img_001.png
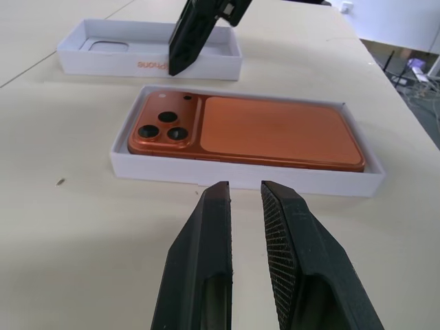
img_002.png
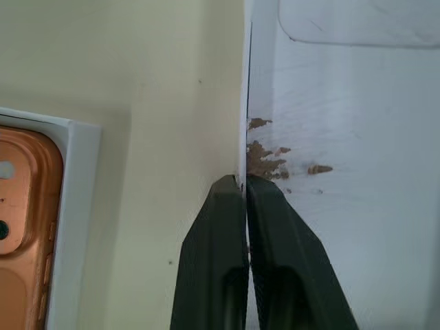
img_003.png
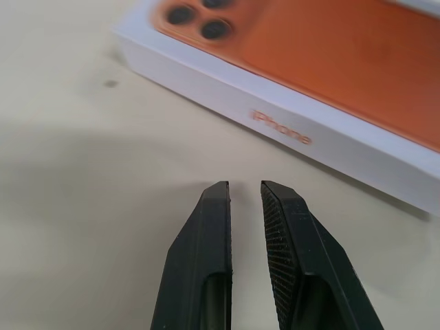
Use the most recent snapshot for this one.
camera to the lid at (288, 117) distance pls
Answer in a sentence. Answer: Judging by eye, the lid at (288, 117) is 96mm from the camera.
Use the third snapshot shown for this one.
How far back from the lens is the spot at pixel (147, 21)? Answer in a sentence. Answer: The camera is separated from the spot at pixel (147, 21) by 108mm.
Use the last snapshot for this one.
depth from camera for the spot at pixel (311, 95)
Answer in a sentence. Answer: The image puts the spot at pixel (311, 95) at a depth of 95mm.
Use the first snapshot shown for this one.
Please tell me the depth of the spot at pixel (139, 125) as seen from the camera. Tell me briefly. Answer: The depth of the spot at pixel (139, 125) is 190mm.
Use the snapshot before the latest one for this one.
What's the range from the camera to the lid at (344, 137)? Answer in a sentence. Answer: The lid at (344, 137) has a depth from the camera of 103mm.
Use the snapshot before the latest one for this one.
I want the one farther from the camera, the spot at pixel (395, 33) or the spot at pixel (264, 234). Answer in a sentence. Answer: Between the spot at pixel (395, 33) and the spot at pixel (264, 234), the greater distance from the camera belongs to the spot at pixel (395, 33).
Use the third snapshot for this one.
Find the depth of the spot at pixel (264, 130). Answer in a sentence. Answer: The image puts the spot at pixel (264, 130) at a depth of 108mm.
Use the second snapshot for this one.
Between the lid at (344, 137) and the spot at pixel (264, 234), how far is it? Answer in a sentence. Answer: The estimated distance from the lid at (344, 137) to the spot at pixel (264, 234) is 60mm.
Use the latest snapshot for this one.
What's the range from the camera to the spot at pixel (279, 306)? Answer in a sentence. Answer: The camera is separated from the spot at pixel (279, 306) by 73mm.
